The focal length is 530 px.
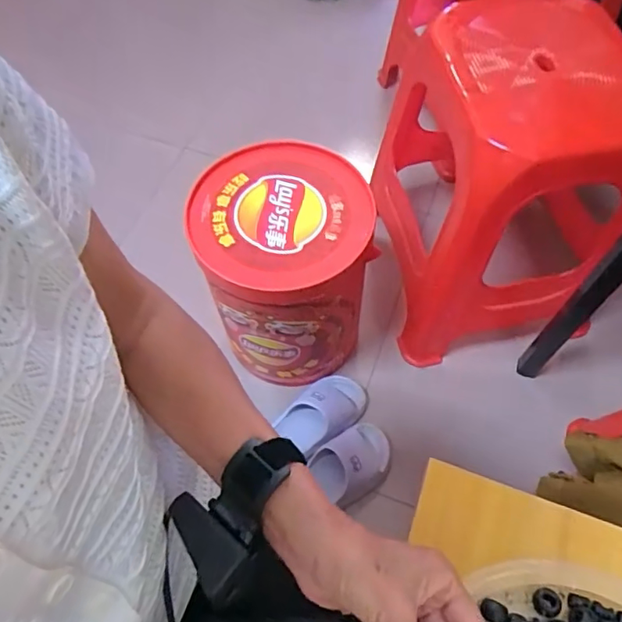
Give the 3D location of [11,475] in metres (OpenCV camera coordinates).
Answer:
(-0.125, 0.069, 0.221)

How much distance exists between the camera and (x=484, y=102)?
692 mm

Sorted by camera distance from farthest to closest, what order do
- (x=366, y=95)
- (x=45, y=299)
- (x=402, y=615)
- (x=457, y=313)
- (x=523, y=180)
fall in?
1. (x=366, y=95)
2. (x=457, y=313)
3. (x=523, y=180)
4. (x=402, y=615)
5. (x=45, y=299)

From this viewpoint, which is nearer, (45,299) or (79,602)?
(45,299)

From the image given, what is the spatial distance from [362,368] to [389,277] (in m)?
0.17

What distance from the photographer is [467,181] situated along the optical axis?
2.389 ft

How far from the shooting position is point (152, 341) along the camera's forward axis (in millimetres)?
355

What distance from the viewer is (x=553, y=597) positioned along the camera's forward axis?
1.174ft

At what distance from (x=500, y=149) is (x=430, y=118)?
0.37 m

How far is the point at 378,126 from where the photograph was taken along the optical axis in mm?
1519

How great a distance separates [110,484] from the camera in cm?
28.7

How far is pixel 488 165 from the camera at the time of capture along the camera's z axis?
67.6 cm

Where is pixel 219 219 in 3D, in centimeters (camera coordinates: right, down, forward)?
(-12.5, -12.4, 72.1)

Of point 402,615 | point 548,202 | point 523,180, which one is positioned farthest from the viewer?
point 548,202

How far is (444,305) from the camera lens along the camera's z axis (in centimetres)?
91.2

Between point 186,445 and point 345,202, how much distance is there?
1.505 ft

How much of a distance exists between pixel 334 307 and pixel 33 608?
558mm

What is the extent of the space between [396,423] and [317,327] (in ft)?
0.89

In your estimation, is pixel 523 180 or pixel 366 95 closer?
pixel 523 180

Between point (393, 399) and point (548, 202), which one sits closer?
point (548, 202)

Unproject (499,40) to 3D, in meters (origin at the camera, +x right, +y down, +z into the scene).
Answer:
(0.266, -0.382, 0.748)

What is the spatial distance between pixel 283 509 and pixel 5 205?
217mm

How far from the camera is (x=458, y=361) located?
0.97 metres
